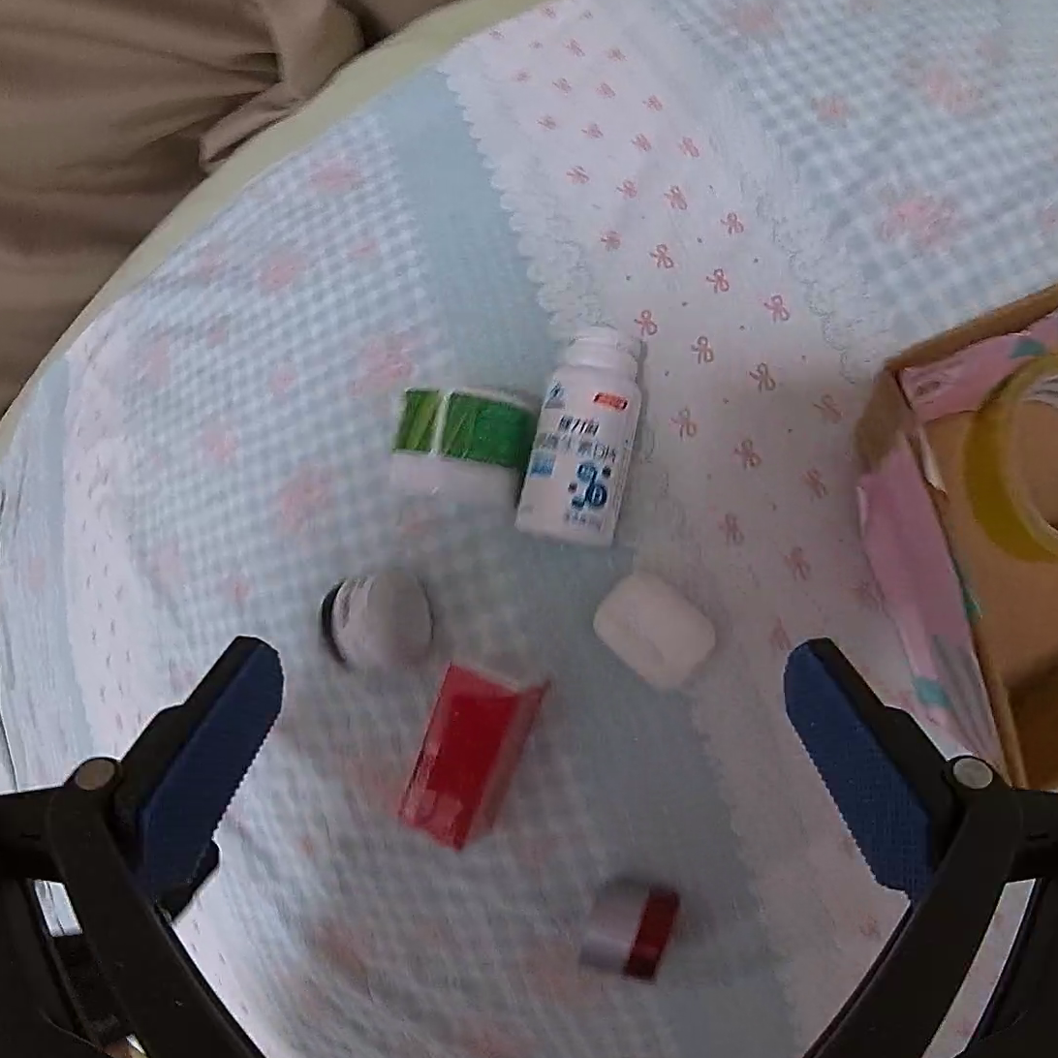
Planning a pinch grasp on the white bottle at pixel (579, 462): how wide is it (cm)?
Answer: 4.7
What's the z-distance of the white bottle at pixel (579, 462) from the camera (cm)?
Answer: 27.9
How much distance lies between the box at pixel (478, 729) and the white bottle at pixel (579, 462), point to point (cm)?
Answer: 14.2
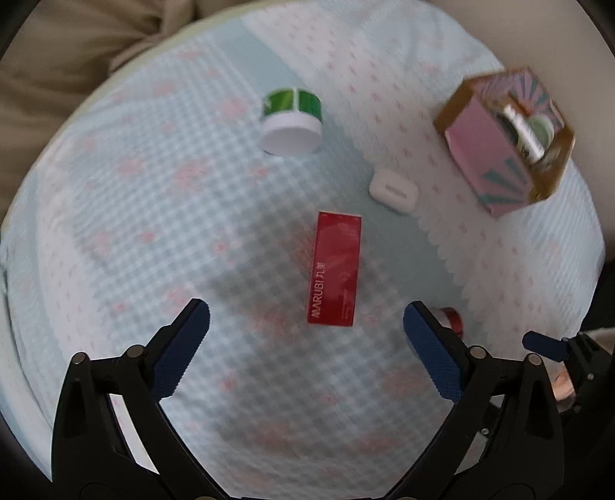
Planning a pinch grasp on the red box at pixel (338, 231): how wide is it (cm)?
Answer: 4.0
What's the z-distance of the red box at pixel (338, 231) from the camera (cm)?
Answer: 21.0
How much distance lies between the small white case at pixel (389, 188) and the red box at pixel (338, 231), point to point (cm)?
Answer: 8.7
